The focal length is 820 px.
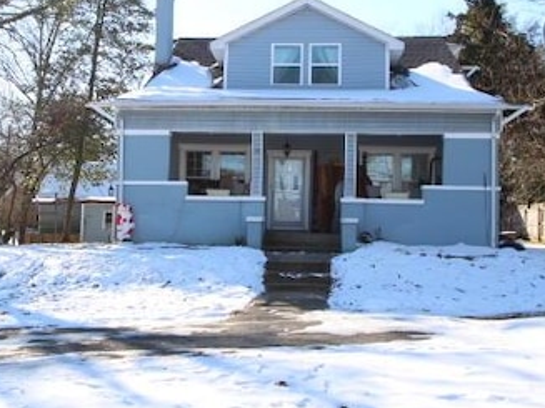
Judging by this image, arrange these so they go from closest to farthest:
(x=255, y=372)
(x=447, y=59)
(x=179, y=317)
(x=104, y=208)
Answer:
(x=255, y=372), (x=179, y=317), (x=447, y=59), (x=104, y=208)

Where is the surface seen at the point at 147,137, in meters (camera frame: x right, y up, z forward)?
(-2.80, 1.49, 18.16)

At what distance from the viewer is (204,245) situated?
58.7ft

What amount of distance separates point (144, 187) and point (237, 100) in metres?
2.85

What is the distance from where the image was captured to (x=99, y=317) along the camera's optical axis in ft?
38.3

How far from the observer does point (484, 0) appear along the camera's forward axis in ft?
117

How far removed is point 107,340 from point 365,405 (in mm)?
4371

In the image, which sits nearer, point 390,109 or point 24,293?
point 24,293

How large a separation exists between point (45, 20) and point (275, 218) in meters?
12.8

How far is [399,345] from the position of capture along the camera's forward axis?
27.8ft

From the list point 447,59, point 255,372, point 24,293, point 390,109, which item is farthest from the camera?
point 447,59

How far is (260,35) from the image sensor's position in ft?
64.2

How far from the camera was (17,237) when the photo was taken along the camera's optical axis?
27.9 m

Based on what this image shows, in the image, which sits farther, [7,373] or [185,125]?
[185,125]

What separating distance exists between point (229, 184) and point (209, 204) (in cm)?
247

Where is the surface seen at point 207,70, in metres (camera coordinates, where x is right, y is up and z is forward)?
(-1.71, 3.51, 21.38)

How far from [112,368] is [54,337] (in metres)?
2.71

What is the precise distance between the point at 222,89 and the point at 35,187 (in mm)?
11151

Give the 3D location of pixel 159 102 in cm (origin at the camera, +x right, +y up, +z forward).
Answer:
(-247, 222, 1772)

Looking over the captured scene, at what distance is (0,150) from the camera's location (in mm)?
24842

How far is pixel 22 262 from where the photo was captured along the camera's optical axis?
15.8m

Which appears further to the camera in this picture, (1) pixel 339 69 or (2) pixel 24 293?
(1) pixel 339 69

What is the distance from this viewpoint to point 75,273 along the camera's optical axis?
1486 centimetres
